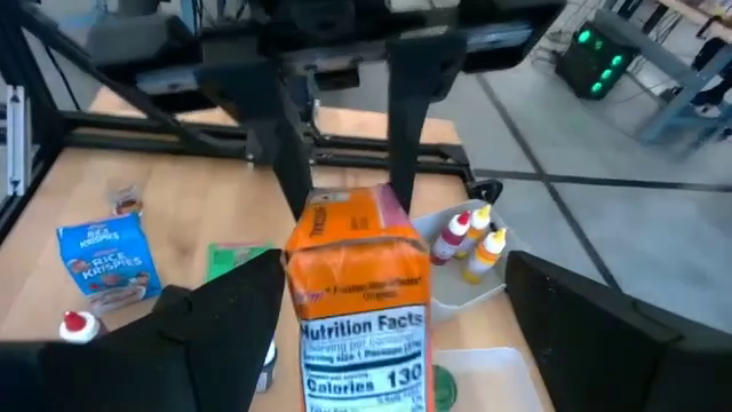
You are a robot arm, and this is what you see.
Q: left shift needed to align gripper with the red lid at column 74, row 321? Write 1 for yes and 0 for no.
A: 1
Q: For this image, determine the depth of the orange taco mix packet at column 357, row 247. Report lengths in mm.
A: 100 mm
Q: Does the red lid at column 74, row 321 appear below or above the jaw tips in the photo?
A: below
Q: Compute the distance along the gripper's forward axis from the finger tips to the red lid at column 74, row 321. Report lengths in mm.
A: 182 mm
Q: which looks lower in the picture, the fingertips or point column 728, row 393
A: point column 728, row 393
